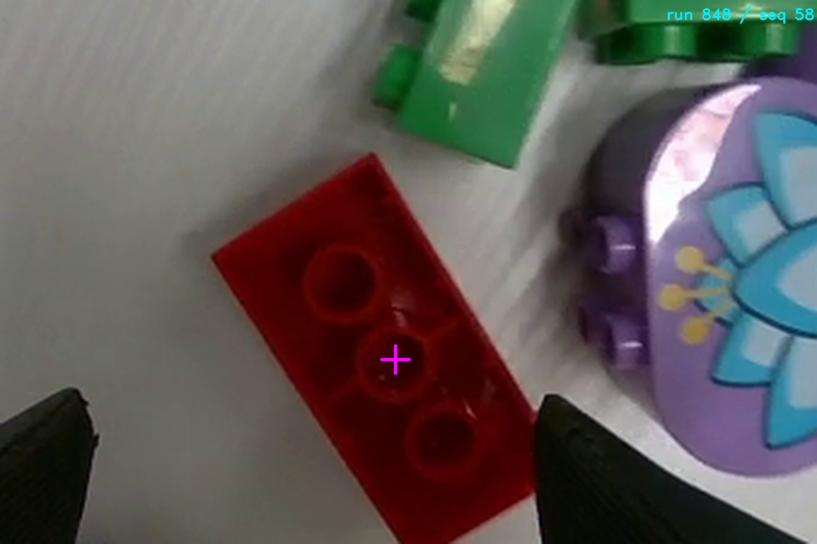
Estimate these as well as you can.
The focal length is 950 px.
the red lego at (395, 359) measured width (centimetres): 3
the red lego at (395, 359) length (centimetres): 6
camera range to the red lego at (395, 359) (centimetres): 16
